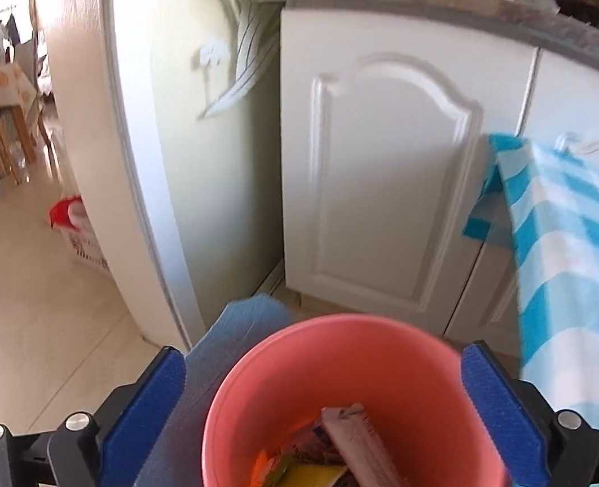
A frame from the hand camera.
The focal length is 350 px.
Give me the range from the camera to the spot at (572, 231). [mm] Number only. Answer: 239
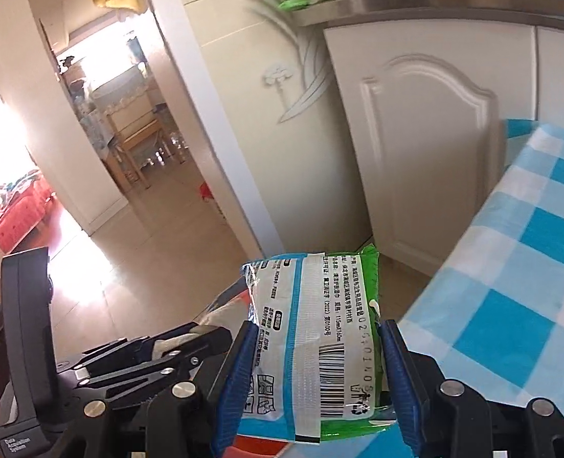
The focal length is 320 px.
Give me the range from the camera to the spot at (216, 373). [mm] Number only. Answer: 86
